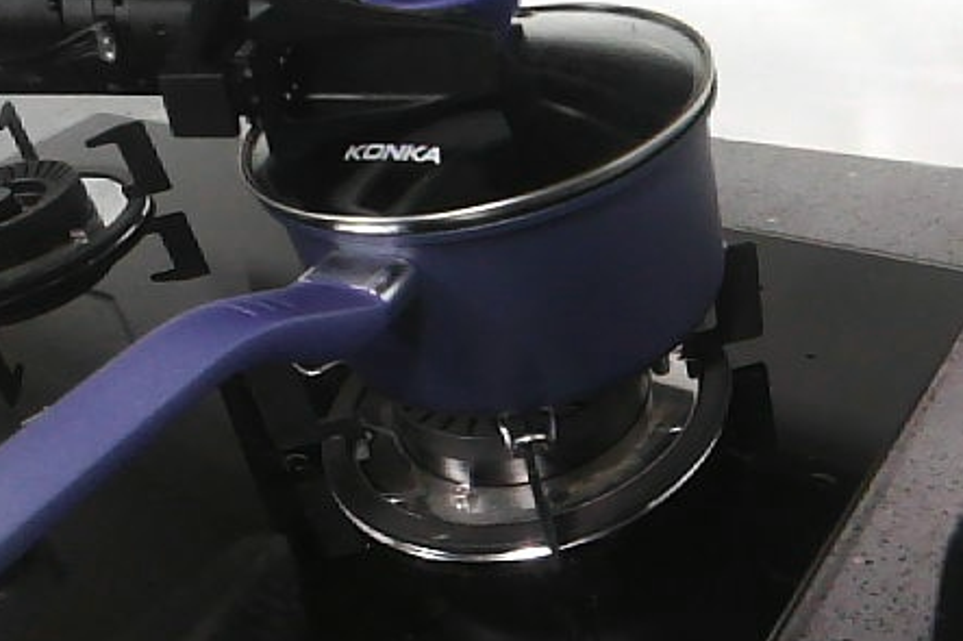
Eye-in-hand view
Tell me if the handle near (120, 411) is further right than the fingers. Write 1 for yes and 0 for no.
0
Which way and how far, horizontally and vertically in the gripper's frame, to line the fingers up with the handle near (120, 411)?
left by 123 millimeters, down by 44 millimeters
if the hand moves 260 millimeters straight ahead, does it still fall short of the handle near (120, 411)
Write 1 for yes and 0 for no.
0
